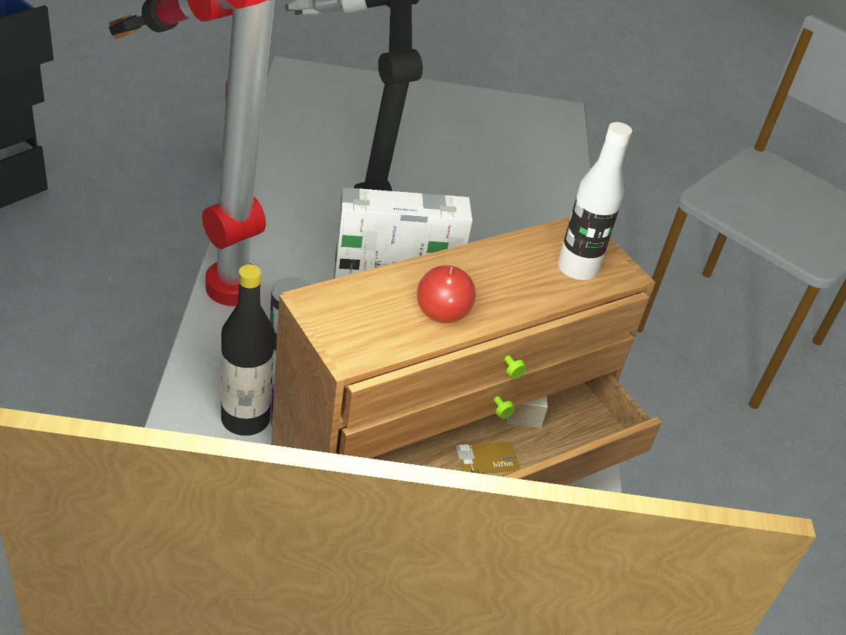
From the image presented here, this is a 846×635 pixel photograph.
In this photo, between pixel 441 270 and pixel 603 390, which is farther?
pixel 603 390

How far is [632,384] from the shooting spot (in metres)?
2.79

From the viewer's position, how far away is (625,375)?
281.9 cm

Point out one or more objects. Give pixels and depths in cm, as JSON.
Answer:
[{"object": "bottle", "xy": [596, 208], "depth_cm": 138.5}]

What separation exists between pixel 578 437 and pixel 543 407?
0.08m

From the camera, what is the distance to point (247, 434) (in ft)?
5.27

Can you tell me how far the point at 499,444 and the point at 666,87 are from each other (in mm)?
2833

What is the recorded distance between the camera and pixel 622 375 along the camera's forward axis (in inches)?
110.85

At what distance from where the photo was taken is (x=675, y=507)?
3.149 feet

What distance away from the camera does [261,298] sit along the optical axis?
6.039 ft

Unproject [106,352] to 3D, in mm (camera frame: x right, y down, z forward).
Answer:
(-796, 88, 2626)

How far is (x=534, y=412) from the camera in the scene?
1551 millimetres

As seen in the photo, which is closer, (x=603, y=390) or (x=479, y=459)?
(x=479, y=459)

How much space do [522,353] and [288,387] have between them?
1.056 feet

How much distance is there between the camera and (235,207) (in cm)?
168.7

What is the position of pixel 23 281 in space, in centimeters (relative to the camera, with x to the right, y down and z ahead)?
(-106.1, -9.5, 277.1)

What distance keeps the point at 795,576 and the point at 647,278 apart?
1.25 m

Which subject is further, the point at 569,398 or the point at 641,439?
the point at 569,398
